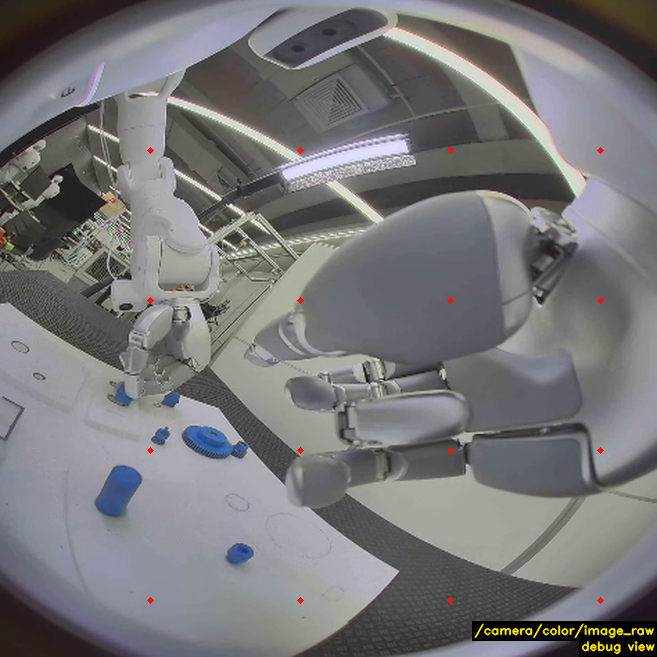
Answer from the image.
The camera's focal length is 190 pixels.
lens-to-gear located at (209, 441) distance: 0.212 meters
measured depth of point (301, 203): 2.364 meters
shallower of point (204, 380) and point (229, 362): Point (204, 380)
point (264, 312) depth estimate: 1.226 meters
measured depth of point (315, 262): 1.295 meters
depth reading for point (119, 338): 0.368 meters
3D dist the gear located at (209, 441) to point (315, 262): 1.252 meters
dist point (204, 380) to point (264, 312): 0.743 meters
